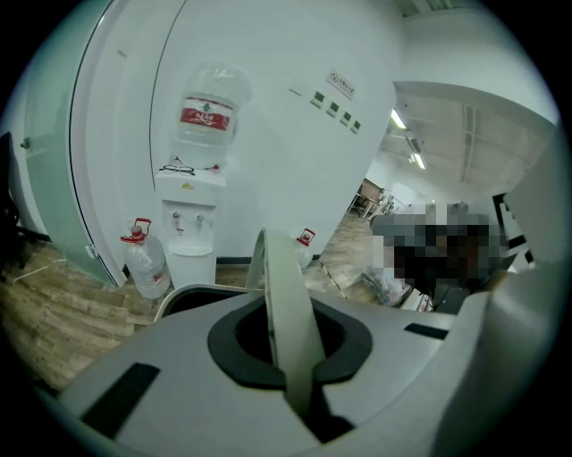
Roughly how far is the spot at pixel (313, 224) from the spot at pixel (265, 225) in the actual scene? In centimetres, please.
44.6 cm.
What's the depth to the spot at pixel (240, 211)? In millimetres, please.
868 mm.
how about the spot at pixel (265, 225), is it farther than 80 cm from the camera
Yes.
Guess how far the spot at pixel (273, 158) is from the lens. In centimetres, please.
74.3 cm.
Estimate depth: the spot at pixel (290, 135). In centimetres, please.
69.3 cm.
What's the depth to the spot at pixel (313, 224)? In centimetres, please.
120.6 cm.
